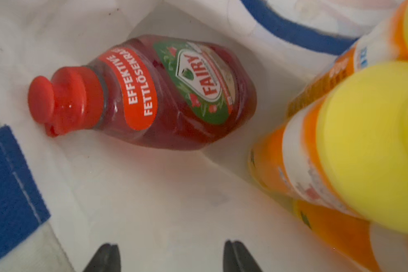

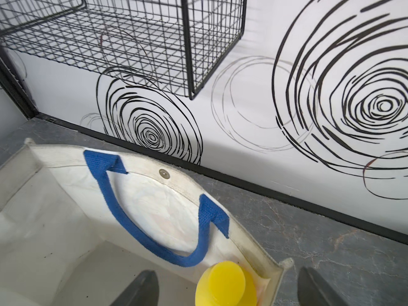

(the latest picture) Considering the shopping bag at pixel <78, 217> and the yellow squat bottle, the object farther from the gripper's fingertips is the shopping bag.
